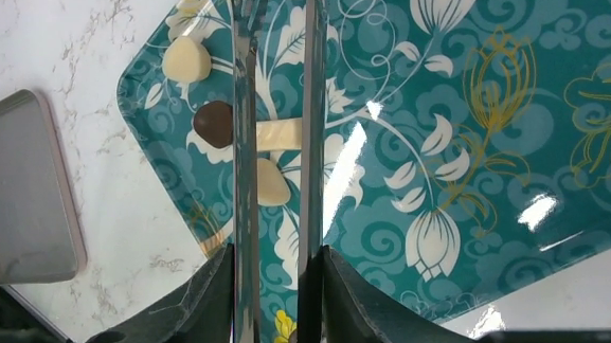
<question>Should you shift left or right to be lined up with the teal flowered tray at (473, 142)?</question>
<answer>Right, as far as I can tell.</answer>
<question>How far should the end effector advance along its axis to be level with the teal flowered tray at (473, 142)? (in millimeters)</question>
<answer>Approx. 86 millimeters.</answer>
